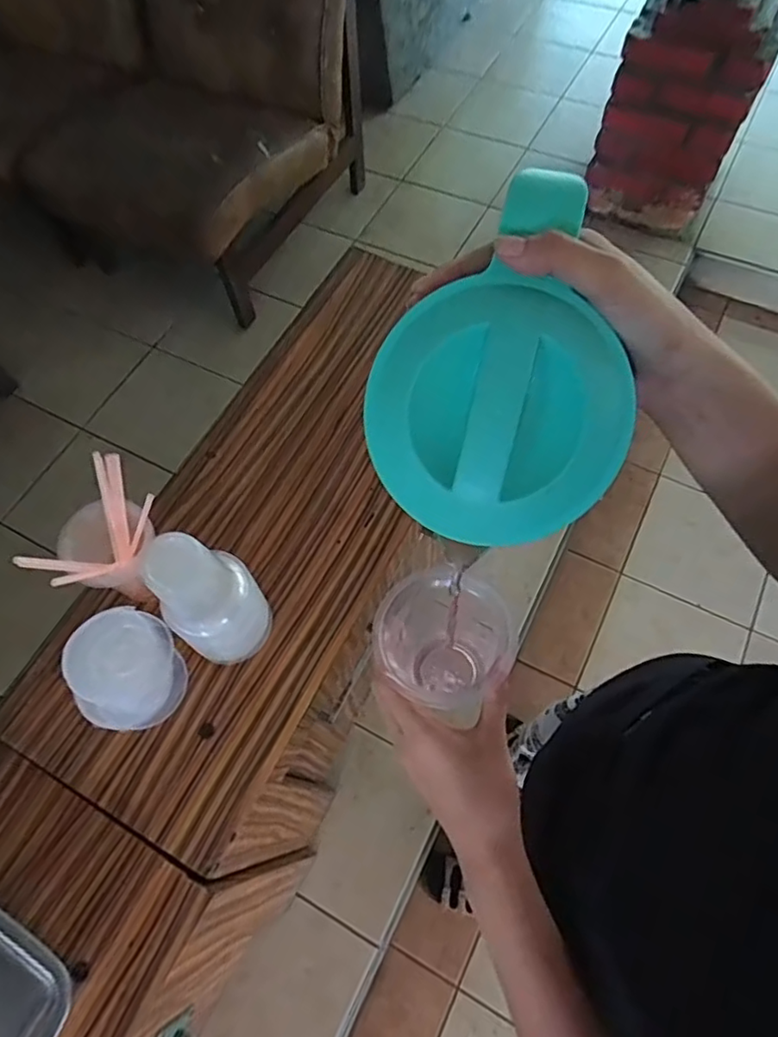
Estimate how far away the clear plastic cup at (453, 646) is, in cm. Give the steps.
Opposite edges: (382, 600), (504, 679)
True span ~ 9.9 cm
Span in the image = sqrt((504 - 382)**2 + (679 - 600)**2) = 145 px
Focal length ~ 600 px
Depth = focal length * true span / span in the image = 600 * 9.9 / 145 = 41.0 cm
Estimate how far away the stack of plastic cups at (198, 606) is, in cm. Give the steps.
Opposite edges: (152, 540), (260, 649)
True span ~ 14.7 cm
Span in the image = sqrt((260 - 152)**2 + (649 - 540)**2) = 153 px
Depth = focal length * true span / span in the image = 600 * 14.7 / 153 = 57.6 cm
